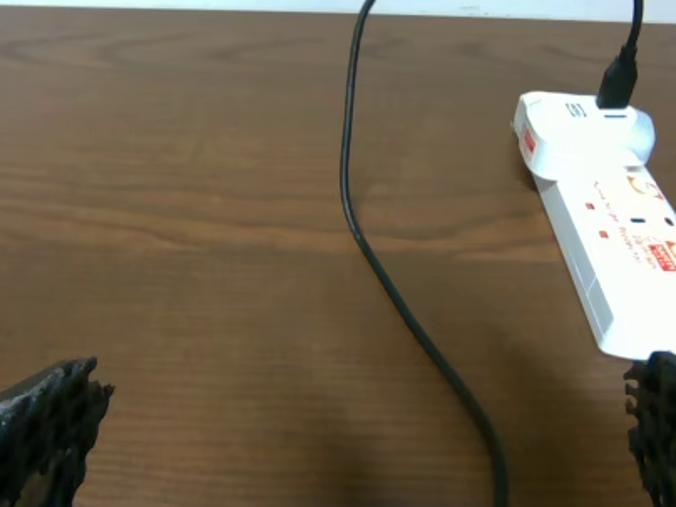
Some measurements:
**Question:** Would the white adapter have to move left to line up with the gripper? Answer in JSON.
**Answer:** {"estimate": true}

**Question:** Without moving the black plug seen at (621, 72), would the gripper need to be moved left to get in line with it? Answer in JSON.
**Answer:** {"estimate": false}

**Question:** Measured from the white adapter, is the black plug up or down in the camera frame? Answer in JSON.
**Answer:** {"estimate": "up"}

